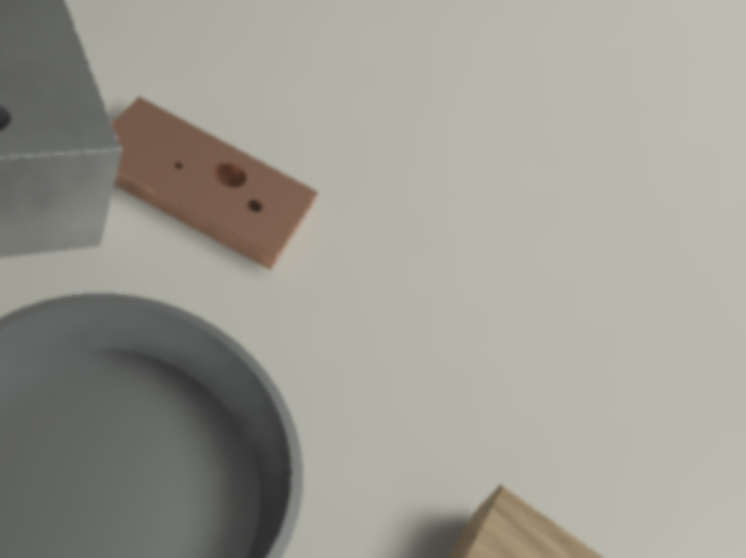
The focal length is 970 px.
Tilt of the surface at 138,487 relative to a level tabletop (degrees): 0
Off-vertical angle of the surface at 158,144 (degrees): 90
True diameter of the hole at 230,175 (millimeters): 17
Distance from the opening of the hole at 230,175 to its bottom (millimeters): 8
